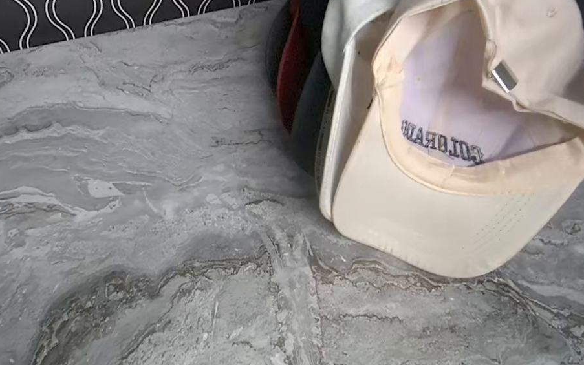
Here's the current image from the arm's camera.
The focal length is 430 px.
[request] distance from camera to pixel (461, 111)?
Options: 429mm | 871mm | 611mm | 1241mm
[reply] 429mm
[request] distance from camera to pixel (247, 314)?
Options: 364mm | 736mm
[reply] 364mm
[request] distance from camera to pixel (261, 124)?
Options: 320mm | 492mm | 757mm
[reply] 492mm
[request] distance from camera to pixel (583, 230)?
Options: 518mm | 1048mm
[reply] 518mm
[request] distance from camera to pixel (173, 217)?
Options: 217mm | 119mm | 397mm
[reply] 397mm
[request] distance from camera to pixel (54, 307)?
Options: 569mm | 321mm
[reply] 321mm
